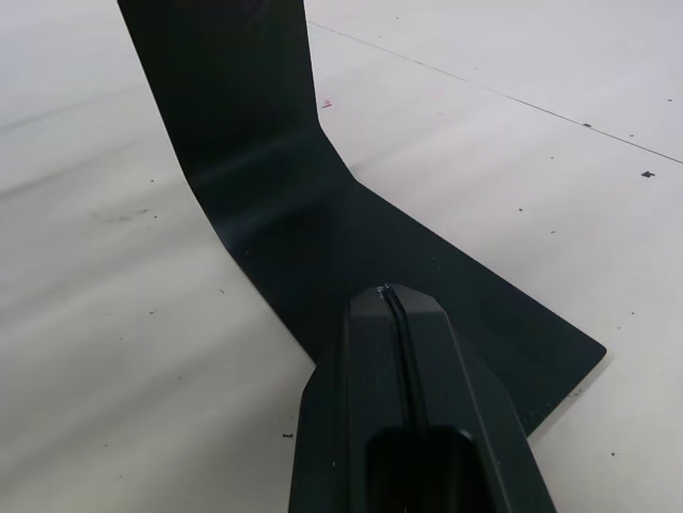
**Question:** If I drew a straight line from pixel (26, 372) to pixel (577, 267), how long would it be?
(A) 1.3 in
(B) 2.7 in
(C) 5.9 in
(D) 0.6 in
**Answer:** (C)

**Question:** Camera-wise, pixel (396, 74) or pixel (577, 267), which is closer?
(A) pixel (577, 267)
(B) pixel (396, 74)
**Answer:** (A)

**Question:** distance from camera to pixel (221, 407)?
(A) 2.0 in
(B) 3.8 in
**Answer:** (B)

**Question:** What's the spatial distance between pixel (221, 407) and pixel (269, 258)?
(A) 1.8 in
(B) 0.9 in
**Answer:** (A)

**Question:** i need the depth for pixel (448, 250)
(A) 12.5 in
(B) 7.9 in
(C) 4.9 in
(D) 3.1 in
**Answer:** (C)

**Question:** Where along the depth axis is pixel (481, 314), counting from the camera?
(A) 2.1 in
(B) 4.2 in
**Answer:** (B)

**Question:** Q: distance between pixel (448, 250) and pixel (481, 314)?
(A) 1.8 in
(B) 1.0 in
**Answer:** (B)

